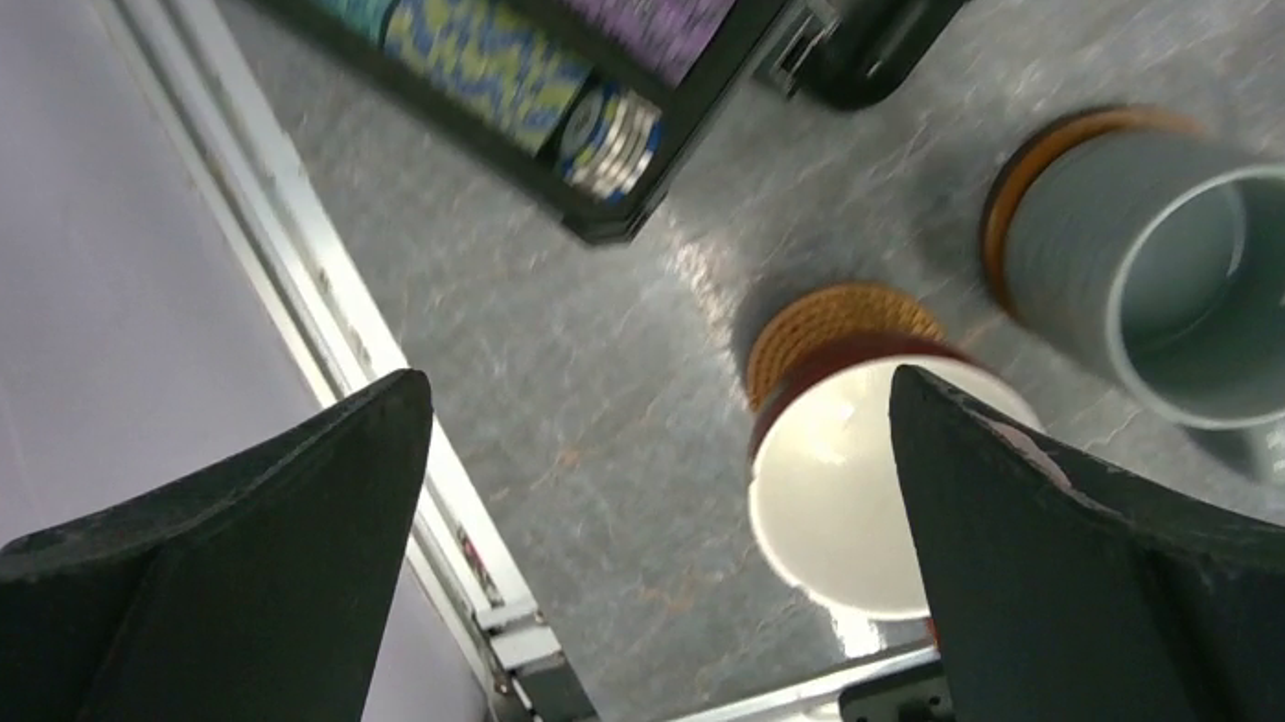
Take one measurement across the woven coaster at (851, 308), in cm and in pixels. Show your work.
Real size ≈ 7.8 cm
Opposite edges: (749, 365), (915, 301)
Size in the image = √((915 − 749)² + (365 − 301)²) = 178 px
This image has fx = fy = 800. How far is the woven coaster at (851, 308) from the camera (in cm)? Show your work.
Depth = focal length × real size ÷ size in the image = 800 × 7.8 ÷ 178 = 35.1 cm
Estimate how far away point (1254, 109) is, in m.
0.335
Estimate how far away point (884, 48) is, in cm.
31.3
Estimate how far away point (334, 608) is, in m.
0.104
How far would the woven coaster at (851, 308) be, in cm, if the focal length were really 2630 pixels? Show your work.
Depth = focal length × real size ÷ size in the image = 2630 × 7.8 ÷ 178 = 115.2 cm
